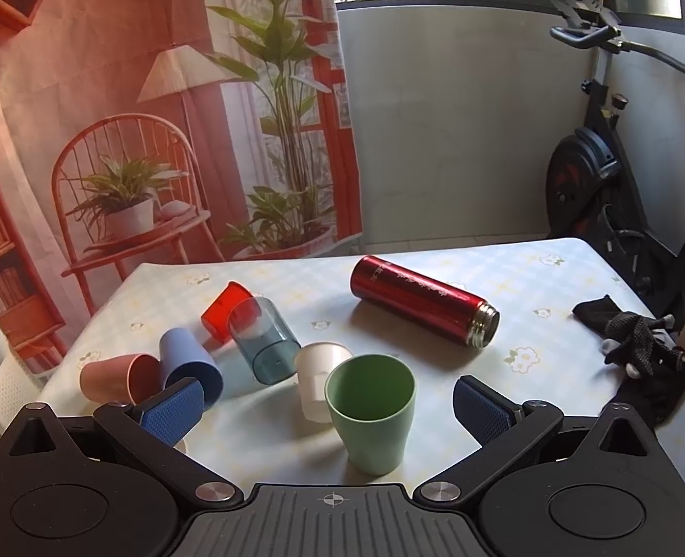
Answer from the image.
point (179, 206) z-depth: 97 centimeters
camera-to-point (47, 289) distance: 82 centimeters
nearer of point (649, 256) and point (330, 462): point (330, 462)
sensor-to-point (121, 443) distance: 7 centimeters
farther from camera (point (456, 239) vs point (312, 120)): point (456, 239)
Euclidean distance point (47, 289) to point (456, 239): 152 centimeters
